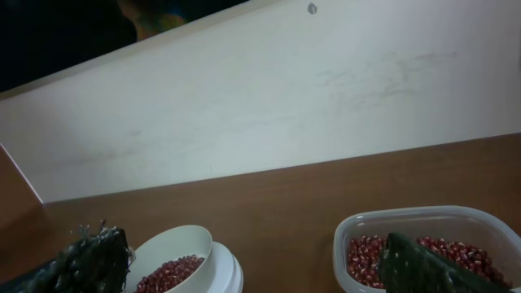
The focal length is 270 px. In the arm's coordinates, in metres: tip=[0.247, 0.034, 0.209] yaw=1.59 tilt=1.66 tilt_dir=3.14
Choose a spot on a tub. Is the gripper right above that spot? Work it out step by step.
Tub: at (423, 228)
Spot straight below the gripper: below the picture
Gap right in the picture ≈ 0.145 m
Gap up in the picture ≈ 0.171 m
Picture right, in the arm's axes = (cos(yaw), sin(yaw)) = (cos(1.59), sin(1.59)) = (-0.019, 1.000)
Picture up, in the arm's axes = (-sin(yaw), cos(yaw)) = (-1.000, -0.019)
Move = gap right × picture right + gap up × picture up = 0.145 × (-0.019, 1.000) + 0.171 × (-1.000, -0.019) = (-0.174, 0.142) m
Target = tip + move = (0.247, 0.034) + (-0.174, 0.142) = (0.073, 0.176) m
Length of the move = √((-0.174)² + 0.142²) = 0.225 m
Lined up (within 0.02 m)? 0.225 ≥ 0.02, so no
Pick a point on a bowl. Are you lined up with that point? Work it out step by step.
Bowl: at (176, 252)
Spot straight below the gripper: below the picture
Gap right in the picture ≈ -0.171 m
Gap up in the picture ≈ 0.227 m
Picture right, in the arm's axes = (cos(yaw), sin(yaw)) = (cos(1.59), sin(1.59)) = (-0.019, 1.000)
Picture up, in the arm's axes = (-sin(yaw), cos(yaw)) = (-1.000, -0.019)
Move = gap right × picture right + gap up × picture up = -0.171 × (-0.019, 1.000) + 0.227 × (-1.000, -0.019) = (-0.224, -0.175) m
Target = tip + move = (0.247, 0.034) + (-0.224, -0.175) = (0.023, -0.141) m
Length of the move = √((-0.224)² + (-0.175)²) = 0.284 m
Lined up (within 0.02 m)? 0.284 ≥ 0.02, so no
